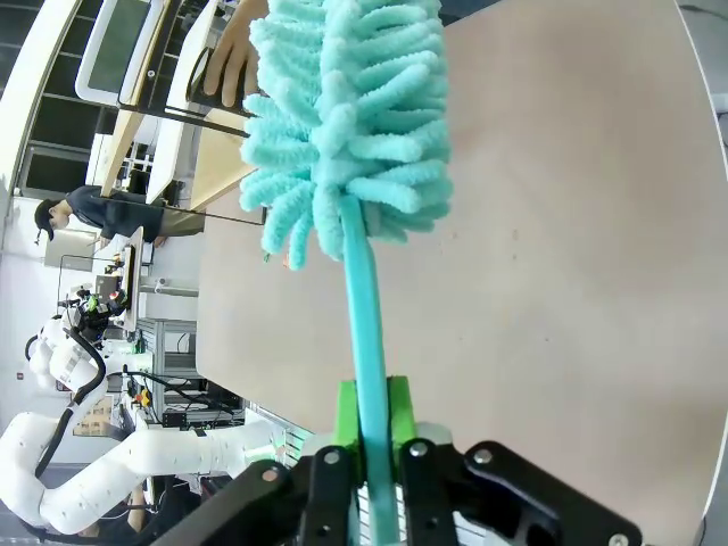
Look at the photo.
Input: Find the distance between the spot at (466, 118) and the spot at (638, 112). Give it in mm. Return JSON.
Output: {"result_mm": 210}
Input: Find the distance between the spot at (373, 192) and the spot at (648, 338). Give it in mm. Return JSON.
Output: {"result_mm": 301}
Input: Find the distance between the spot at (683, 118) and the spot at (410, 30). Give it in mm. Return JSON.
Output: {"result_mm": 310}
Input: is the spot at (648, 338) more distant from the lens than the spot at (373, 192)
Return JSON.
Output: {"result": true}
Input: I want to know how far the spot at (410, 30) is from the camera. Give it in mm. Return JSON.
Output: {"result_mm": 121}
